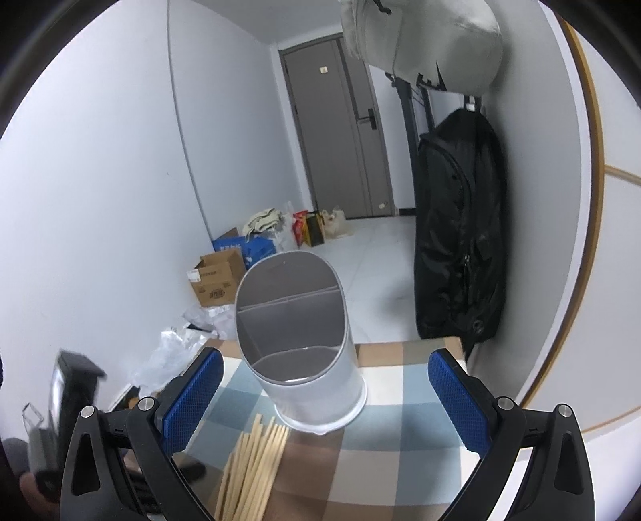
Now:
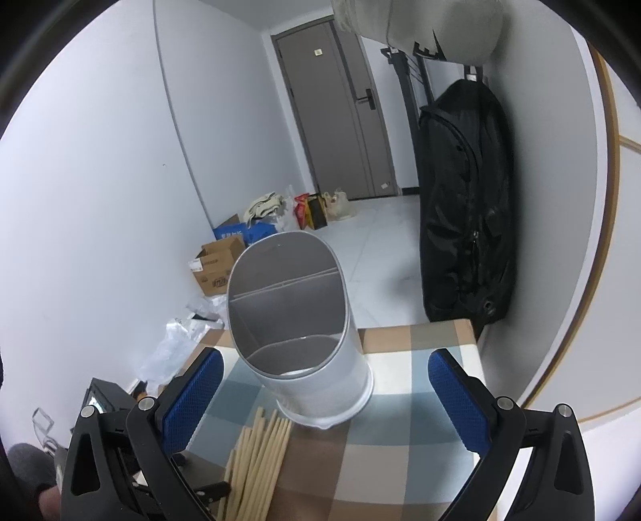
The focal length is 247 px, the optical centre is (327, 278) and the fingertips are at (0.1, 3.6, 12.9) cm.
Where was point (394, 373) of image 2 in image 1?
[386, 385]
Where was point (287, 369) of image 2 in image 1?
[289, 376]
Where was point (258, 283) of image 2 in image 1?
[263, 297]
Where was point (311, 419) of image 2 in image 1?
[308, 425]
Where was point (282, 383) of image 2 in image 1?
[283, 389]
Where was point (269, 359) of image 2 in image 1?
[272, 367]
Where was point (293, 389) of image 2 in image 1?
[293, 395]
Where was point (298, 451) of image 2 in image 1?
[294, 456]
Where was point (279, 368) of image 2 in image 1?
[281, 375]
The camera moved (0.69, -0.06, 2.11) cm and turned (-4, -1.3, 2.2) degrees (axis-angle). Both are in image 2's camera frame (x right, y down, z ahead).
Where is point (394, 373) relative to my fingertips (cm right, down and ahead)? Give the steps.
Same point in image 1: (386, 385)
Lens distortion: too large to triangulate
Estimated depth ≈ 26.8 cm
Right of the camera ≈ 7.8 cm
Down from the camera ≈ 11.1 cm
Offset = (right, down, depth) - fingertips = (7.8, 11.1, 26.8) - (0.1, 3.6, 12.9) = (7.7, 7.5, 13.9) cm
Would the fingertips close on that exact spot? no
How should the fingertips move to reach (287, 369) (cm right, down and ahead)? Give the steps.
Same point in image 1: (289, 376)
Lens distortion: small
With the camera's turn undone = (289, 376) rotated by (4, 1.3, -2.2) degrees = (299, 358)
Parallax in x = 299 - 287 = 12 px
Pixels from centre = 299 - 327 = -28 px
Depth = (focal length × move right - pixels from centre × move ahead) / parallax = (247 × 0.69 - (-28) × 2.11) / 12 = (170.43 - (-59.08)) / 12 = 229.51 / 12 = 19.1 cm
Right of the camera ≈ -3.3 cm
Down from the camera ≈ 7.4 cm
Offset = (right, down, depth) - fingertips = (-3.3, 7.4, 19.1) - (0.1, 3.6, 12.9) = (-3.4, 3.8, 6.2) cm
Would the fingertips close on that exact spot? no
